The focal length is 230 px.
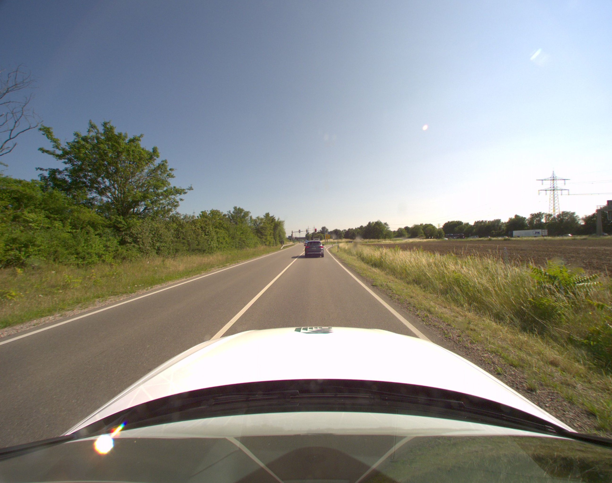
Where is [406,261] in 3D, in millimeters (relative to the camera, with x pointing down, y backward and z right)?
(947, -10162, 4253)

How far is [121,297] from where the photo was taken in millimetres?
6859

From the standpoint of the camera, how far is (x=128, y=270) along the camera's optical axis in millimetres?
10248

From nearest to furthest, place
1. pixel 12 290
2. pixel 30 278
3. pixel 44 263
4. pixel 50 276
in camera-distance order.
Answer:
1. pixel 12 290
2. pixel 30 278
3. pixel 50 276
4. pixel 44 263

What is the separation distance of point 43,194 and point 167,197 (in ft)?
16.9

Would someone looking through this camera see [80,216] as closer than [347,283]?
No

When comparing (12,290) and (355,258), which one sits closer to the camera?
(12,290)

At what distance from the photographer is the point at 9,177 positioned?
8438 millimetres

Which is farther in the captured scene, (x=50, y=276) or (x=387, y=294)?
(x=50, y=276)

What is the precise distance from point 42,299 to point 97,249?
4026mm

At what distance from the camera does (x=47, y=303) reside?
615 centimetres

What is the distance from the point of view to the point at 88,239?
31.3ft

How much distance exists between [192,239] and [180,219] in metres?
1.84

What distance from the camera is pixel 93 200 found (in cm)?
1194

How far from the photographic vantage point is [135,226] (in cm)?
1272

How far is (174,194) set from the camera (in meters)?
14.6

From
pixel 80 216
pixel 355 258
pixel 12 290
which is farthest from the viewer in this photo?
pixel 355 258

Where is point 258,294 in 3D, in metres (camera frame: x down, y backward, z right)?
(1.56, -6.66, -1.52)

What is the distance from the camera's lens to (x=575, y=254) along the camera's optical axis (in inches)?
529

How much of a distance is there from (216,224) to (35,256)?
14.2m

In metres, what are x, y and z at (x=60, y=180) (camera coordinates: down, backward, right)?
(-3.10, -12.06, -13.16)

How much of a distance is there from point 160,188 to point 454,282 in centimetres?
1514

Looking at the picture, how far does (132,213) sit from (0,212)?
249 inches
